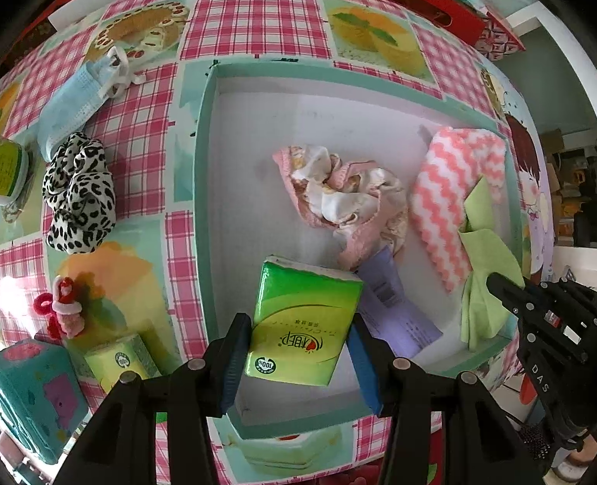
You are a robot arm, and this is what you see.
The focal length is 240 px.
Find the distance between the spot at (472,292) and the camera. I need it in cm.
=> 16.7
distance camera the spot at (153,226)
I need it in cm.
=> 12.8
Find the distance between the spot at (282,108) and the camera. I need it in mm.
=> 142
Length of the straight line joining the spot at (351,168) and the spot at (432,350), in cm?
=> 17.0
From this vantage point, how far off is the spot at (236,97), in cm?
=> 13.4
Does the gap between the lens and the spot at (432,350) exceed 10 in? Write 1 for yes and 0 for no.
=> 0
